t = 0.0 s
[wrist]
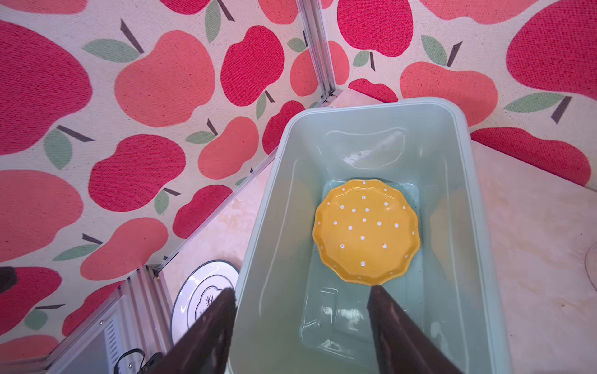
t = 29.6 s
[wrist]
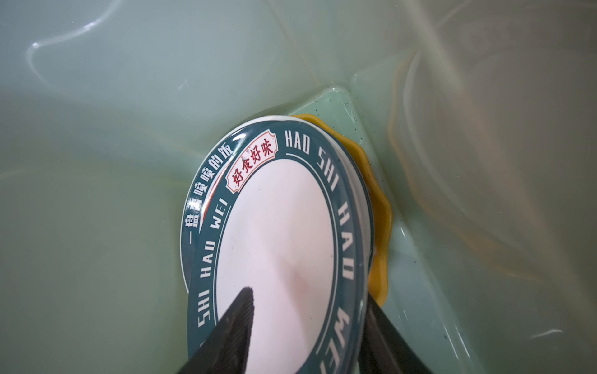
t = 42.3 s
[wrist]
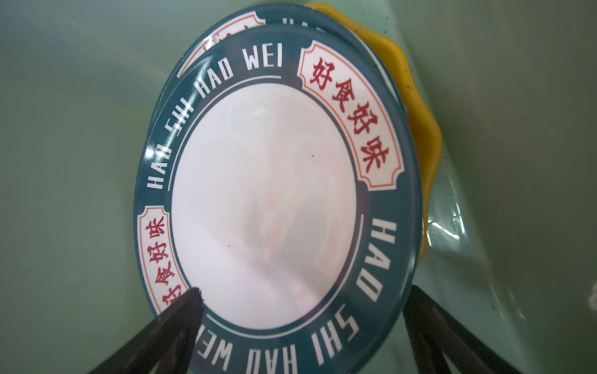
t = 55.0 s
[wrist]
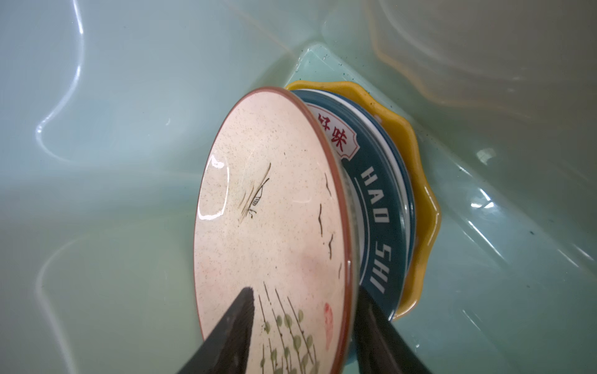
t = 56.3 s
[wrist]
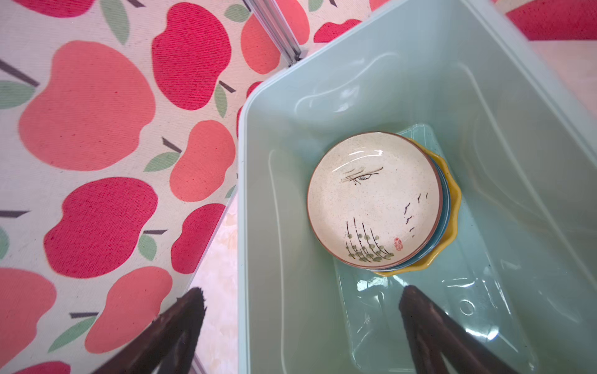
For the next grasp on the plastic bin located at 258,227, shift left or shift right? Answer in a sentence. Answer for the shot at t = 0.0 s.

In the photo, the plastic bin located at 258,227 is found to the left of the gripper.

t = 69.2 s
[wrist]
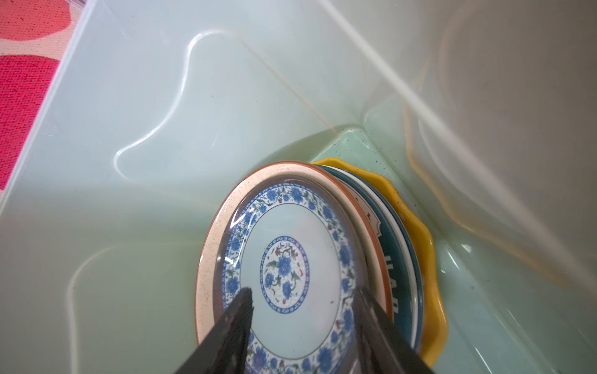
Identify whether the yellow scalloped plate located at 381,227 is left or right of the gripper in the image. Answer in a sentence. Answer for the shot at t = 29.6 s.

Aligning the TCP with the yellow scalloped plate located at 381,227 requires a shift to the right.

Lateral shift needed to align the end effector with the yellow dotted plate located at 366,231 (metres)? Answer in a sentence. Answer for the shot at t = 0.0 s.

Relative to the jaws, the side-to-side position of the yellow dotted plate located at 366,231 is 0.129 m to the right.

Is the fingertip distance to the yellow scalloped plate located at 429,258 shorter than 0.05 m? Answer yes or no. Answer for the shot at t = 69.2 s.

No.

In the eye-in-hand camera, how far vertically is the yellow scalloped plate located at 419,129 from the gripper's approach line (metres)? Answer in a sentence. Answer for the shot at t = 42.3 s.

The vertical component of the yellow scalloped plate located at 419,129's offset from the gripper axis, in the wrist image, is 0.062 m up.

